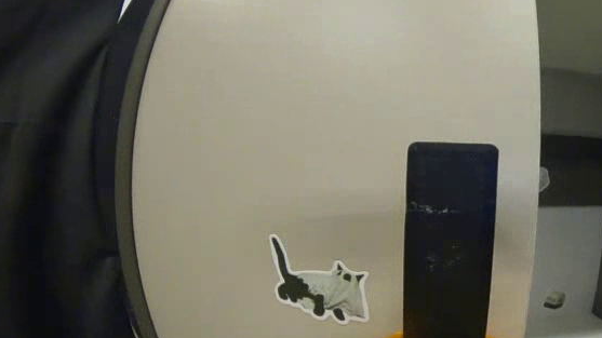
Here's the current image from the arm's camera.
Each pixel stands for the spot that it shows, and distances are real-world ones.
Question: Please compute the straight-line distance between the spot at pixel [329, 206] and the spot at pixel [479, 276].
Answer: 9.3 cm

Question: What's the z-distance of the spot at pixel [591, 309] from the camera?
Answer: 35.4 cm

Question: hey which is further back, the spot at pixel [479, 276] or the spot at pixel [270, 144]
Answer: The spot at pixel [270, 144]

Question: Please estimate how far the spot at pixel [591, 309] lies from the spot at pixel [435, 7].
Answer: 54.6 cm

